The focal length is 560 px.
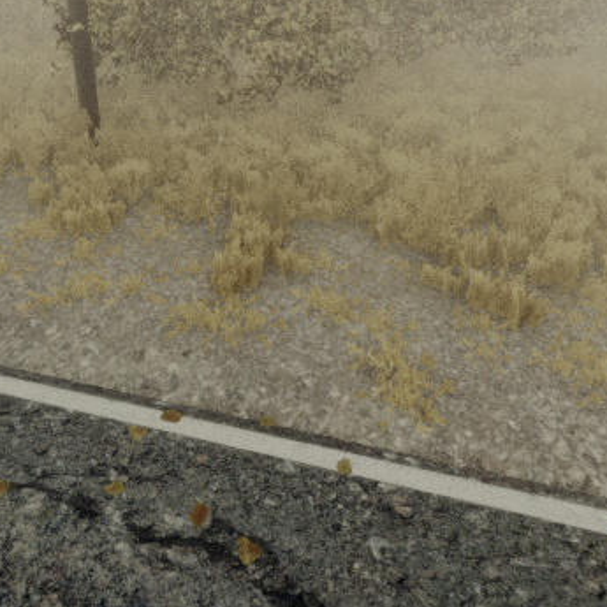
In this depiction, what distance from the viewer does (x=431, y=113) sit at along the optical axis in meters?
8.37

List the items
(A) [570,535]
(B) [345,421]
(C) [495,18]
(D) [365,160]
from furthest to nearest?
(C) [495,18], (D) [365,160], (B) [345,421], (A) [570,535]

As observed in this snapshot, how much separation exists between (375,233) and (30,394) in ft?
12.8

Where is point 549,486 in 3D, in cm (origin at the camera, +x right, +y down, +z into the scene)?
(155, 112, 419)

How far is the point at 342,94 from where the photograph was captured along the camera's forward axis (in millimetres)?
8780

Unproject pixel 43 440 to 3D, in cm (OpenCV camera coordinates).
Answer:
(-179, 92, 388)

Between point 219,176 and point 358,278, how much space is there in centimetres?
259

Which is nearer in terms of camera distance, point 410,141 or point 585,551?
point 585,551

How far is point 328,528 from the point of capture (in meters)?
3.66

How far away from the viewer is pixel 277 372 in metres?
4.77

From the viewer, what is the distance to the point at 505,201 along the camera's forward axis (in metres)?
6.95

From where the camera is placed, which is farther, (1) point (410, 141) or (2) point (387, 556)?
(1) point (410, 141)

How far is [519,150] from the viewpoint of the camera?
8.06 meters

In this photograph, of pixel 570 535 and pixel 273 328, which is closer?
pixel 570 535

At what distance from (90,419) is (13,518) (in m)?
0.80

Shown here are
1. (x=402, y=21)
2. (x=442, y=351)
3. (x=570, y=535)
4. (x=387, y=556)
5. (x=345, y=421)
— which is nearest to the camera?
(x=387, y=556)

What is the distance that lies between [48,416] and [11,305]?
1608 millimetres

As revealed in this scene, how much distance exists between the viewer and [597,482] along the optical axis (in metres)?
4.27

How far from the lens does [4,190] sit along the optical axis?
21.9ft

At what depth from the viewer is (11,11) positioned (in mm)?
12402

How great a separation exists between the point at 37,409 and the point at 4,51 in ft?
34.7

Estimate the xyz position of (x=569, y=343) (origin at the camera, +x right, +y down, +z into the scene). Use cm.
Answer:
(223, 28, 534)

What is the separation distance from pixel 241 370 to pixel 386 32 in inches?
266
